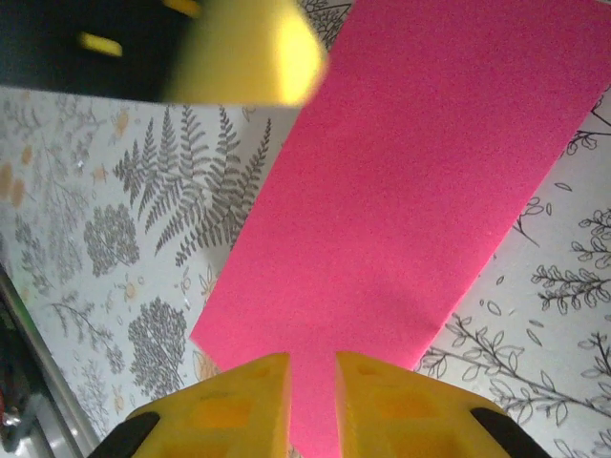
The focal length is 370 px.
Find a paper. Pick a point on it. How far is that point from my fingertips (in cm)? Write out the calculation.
Where the fingertips would meet: pixel (313, 370), depth ≈ 9.3 cm
Paper: pixel (449, 105), depth ≈ 13.4 cm
Ahead = object depth − fingertip depth = 13.4 − 9.3 = 4.1 cm
Right of the fingertips ≈ 5.0 cm
Down from the fingertips ≈ -8.0 cm
Distance = √(ahead² + right² + down²) = √(4.1² + 5.0² + (-8.0)²) = 10.3 cm
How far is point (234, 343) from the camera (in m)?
0.183
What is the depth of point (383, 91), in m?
0.147
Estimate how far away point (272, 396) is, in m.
0.068
